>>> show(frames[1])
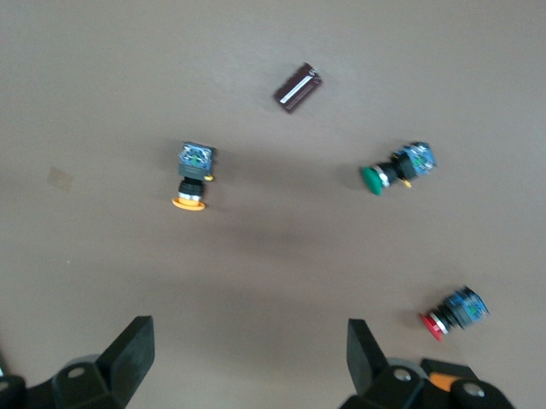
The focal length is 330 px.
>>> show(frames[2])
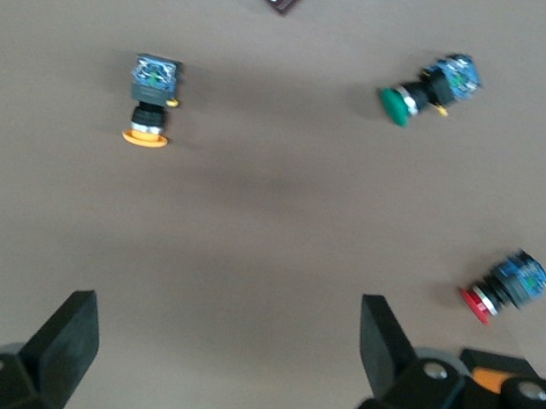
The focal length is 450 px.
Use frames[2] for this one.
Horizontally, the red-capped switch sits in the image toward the right.
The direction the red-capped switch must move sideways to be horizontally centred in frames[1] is left.
